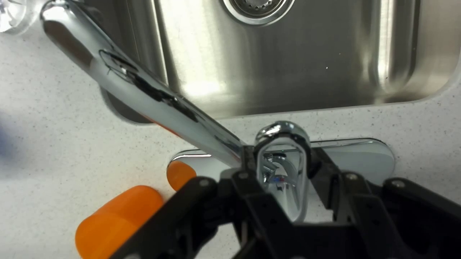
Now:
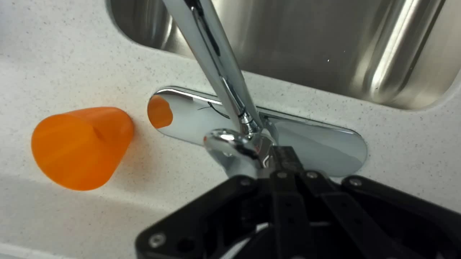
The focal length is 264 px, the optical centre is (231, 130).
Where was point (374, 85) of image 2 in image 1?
[382, 76]
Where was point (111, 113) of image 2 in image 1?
[136, 194]
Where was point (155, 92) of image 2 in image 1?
[170, 161]
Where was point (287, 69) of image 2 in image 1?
[289, 90]
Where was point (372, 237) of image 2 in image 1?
on the gripper
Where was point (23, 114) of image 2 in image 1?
[68, 214]
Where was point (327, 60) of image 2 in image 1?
[326, 67]
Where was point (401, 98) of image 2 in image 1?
[414, 82]
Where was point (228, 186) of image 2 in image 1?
on the gripper
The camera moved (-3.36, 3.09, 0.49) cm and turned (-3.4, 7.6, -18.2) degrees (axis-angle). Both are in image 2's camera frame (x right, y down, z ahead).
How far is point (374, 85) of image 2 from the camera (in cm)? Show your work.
Match in image 1: (382, 76)
Lens distortion: small
With the camera's turn undone = (382, 76) rotated by (3.4, -7.6, 18.2) degrees = (351, 106)
Disparity in x = 351 - 374 = -23 px
Pixels from centre = 351 - 231 = 120 px
Depth = (focal length * move right - pixels from centre * move ahead) / disparity = (264 * (-3.36) - 120 * 0.49) / (-23) = (-887.04 - 58.8) / (-23) = -945.84 / (-23) = 41.1 cm
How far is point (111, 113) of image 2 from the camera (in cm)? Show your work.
Match in image 1: (136, 194)
Lens distortion: small
With the camera's turn undone = (136, 194) rotated by (3.4, -7.6, 18.2) degrees = (82, 141)
Disparity in x = 82 - 111 = -29 px
Pixels from centre = 82 - 231 = -149 px
Depth = (focal length * move right - pixels from centre * move ahead) / disparity = (264 * (-3.36) - (-149) * 0.49) / (-29) = (-887.04 - (-73.01)) / (-29) = -814.03 / (-29) = 28.1 cm
